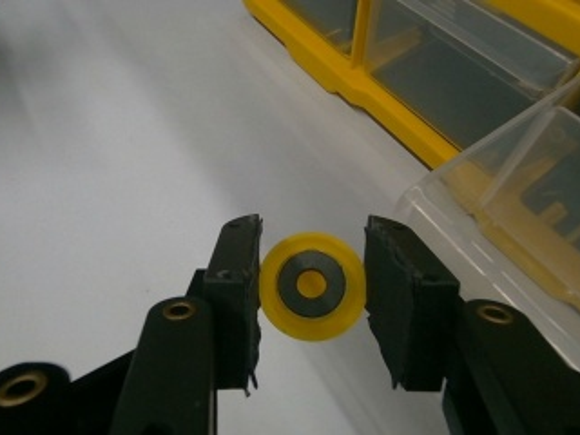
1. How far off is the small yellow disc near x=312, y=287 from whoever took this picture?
about 9.0 centimetres
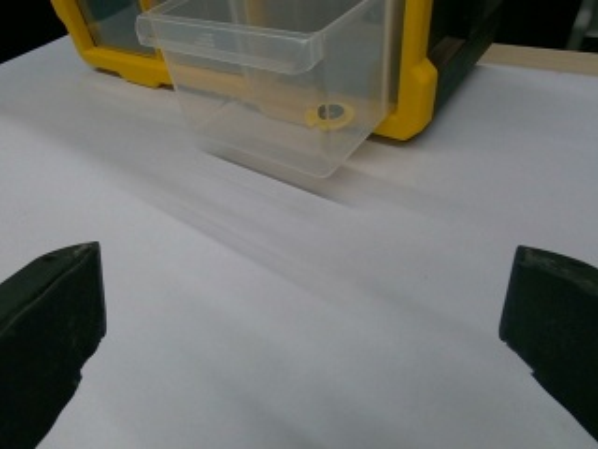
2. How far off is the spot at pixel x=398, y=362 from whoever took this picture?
about 17.1 centimetres
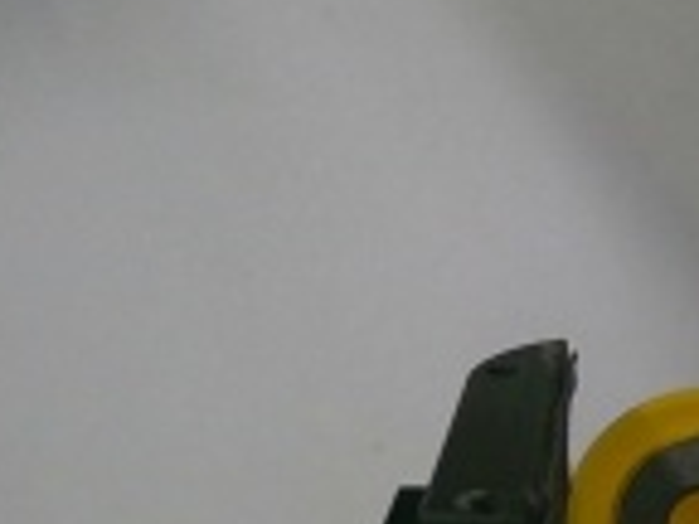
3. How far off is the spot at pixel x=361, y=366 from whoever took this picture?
about 20.3 centimetres
